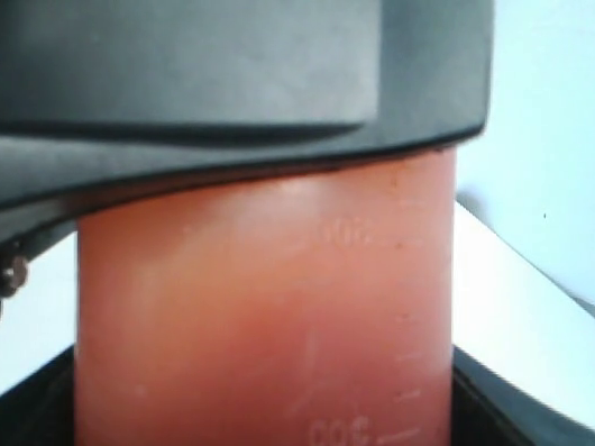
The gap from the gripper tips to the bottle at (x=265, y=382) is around 47 millimetres.
